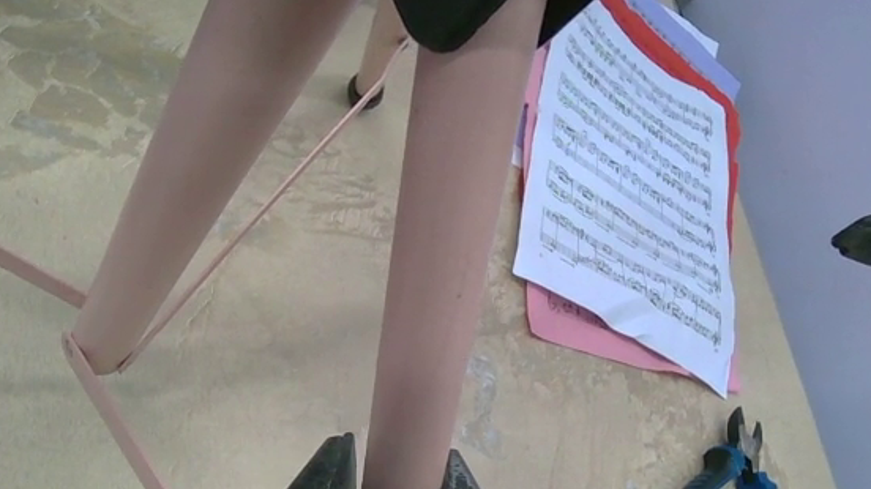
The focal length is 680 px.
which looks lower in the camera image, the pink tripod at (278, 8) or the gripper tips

the gripper tips

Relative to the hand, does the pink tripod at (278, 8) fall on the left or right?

left

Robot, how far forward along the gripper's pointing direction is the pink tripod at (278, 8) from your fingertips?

about 1.9 centimetres

